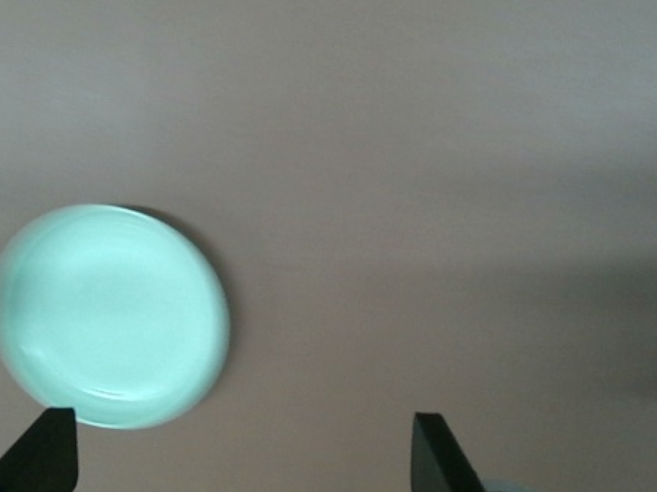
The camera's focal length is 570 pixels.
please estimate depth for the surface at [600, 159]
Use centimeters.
approximately 48.0 centimeters

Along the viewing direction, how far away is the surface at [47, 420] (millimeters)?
approximately 136 millimeters

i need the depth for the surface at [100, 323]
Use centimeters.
approximately 49.7 centimeters

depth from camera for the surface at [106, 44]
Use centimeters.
approximately 45.4 centimeters

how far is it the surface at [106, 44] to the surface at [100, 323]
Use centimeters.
approximately 24.2 centimeters

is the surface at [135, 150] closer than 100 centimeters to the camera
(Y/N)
Y

